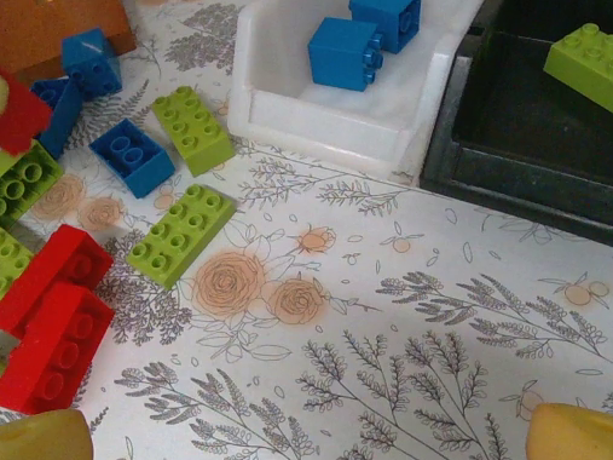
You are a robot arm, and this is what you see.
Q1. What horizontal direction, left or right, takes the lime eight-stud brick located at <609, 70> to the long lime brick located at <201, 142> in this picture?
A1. Left

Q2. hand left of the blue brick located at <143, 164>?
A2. No

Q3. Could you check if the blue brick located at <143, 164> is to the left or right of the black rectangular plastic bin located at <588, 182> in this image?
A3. Left

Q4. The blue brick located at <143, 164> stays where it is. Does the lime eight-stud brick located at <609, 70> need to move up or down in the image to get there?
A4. Down

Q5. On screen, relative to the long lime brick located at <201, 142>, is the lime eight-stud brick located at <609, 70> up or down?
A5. Up

